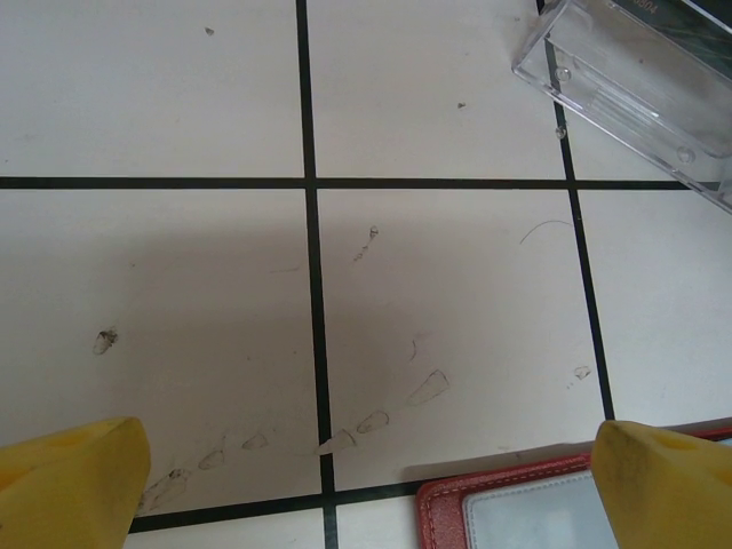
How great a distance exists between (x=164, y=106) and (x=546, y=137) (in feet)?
0.457

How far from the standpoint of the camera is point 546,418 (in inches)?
6.01

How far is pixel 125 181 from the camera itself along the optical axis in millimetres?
141

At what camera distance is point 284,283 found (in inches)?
5.70

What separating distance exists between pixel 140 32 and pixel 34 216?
71 mm

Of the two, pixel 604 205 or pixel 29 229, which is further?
pixel 604 205

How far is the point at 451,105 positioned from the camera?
16.9cm

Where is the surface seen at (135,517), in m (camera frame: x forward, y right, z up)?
(0.124, -0.063, -0.067)

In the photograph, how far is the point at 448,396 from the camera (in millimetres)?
148

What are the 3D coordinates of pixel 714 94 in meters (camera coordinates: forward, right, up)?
(0.195, 0.153, 0.080)

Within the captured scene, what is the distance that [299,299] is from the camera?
0.145 m

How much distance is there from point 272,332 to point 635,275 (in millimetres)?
136

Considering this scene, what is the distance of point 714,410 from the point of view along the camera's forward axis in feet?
0.542

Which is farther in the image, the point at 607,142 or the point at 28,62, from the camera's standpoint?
the point at 607,142

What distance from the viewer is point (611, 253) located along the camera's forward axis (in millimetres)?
170

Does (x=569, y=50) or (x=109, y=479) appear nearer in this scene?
(x=109, y=479)

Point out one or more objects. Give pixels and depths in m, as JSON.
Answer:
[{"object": "red card holder", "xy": [515, 508], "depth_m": 0.144}, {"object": "tiled table", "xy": [172, 286], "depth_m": 0.138}]

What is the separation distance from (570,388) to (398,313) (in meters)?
0.066
